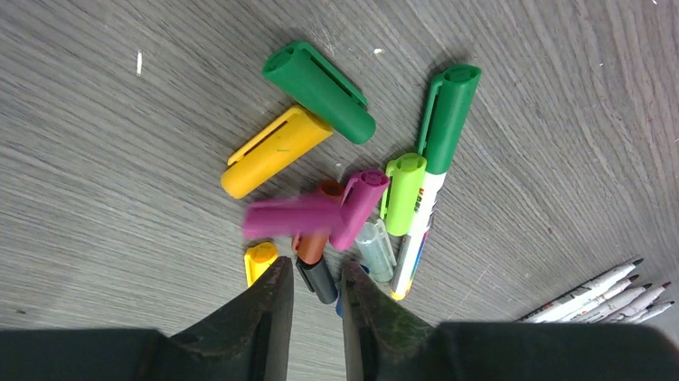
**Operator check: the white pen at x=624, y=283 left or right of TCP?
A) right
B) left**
A

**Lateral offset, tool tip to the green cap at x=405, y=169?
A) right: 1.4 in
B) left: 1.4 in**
A

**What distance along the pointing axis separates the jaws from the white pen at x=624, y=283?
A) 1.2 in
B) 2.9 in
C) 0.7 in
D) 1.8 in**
B

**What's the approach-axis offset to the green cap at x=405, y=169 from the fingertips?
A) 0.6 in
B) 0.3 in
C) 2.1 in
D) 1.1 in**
D

